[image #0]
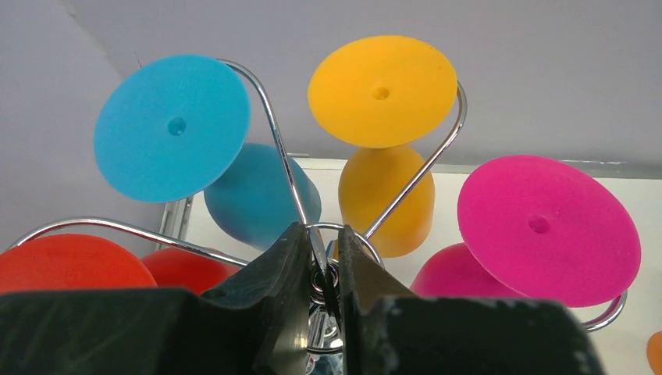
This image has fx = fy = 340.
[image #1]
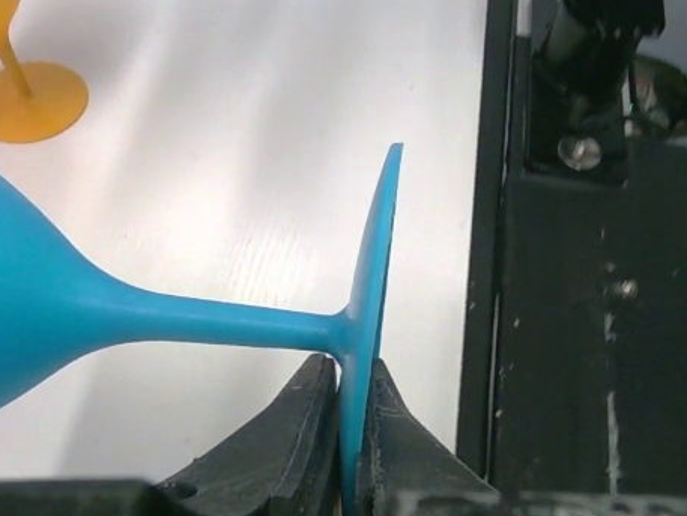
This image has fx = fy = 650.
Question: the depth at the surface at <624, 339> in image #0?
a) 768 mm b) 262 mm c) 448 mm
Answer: c)

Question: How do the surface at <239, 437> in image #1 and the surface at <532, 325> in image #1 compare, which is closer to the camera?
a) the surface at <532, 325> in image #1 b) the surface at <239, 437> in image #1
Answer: b)

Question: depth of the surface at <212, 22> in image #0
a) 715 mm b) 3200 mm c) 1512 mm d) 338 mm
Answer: d)

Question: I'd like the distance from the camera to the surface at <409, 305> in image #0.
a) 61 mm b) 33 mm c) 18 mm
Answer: b)

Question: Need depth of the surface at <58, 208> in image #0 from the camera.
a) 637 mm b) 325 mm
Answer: b)

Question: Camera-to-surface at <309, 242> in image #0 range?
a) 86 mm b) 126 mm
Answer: b)

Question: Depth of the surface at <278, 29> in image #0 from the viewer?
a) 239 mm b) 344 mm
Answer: b)

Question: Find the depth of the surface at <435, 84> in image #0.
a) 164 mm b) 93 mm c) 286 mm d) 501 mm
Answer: a)

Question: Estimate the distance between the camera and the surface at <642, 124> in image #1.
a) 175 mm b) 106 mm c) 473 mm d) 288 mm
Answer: c)

